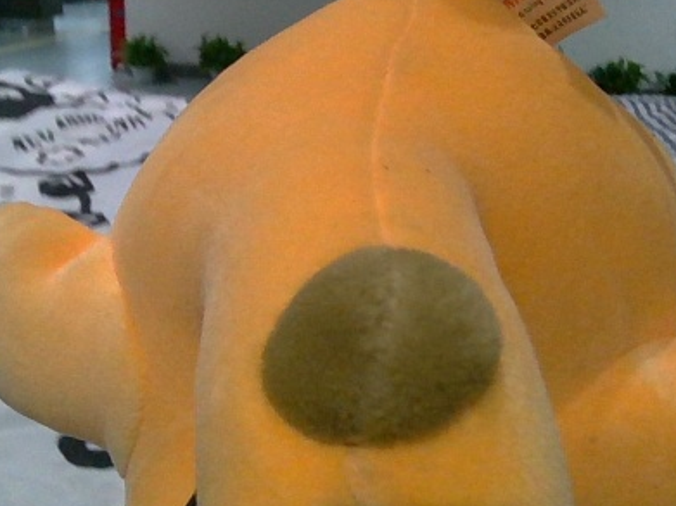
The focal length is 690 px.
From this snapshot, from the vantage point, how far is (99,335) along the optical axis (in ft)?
0.44

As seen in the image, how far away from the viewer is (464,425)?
71 millimetres

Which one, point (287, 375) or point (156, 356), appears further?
point (156, 356)

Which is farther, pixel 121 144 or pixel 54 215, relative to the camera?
pixel 121 144

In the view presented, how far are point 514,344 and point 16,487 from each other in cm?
36.8

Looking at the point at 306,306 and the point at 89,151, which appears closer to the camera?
the point at 306,306

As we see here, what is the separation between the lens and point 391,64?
12.1cm

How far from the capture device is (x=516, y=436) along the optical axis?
0.07m

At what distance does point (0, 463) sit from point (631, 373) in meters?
0.37

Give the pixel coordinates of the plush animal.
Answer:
(422, 246)

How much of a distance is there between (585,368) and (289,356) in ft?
0.21

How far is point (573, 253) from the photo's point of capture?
115 millimetres

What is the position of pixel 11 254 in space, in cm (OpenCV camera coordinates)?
(-7.6, 0.0, 15.4)

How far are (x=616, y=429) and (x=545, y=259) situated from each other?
0.098 ft

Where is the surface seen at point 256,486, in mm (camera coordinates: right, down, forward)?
(-8, 24, 70)

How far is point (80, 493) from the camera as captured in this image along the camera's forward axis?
369 millimetres

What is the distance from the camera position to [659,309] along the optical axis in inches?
4.88

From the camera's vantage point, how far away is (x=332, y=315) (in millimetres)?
75
